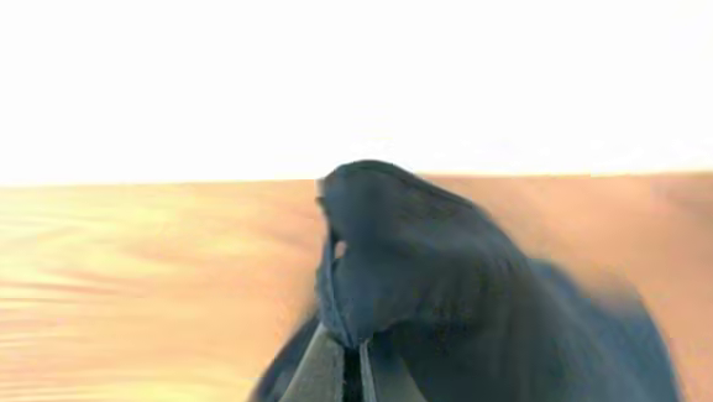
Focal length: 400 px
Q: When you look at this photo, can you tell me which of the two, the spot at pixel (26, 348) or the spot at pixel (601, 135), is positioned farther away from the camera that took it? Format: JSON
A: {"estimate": "spot at pixel (601, 135)"}
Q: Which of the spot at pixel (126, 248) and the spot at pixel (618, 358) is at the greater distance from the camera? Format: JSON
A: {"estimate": "spot at pixel (126, 248)"}
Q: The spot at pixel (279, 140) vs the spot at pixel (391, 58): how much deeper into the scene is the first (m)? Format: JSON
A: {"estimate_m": 0.067}
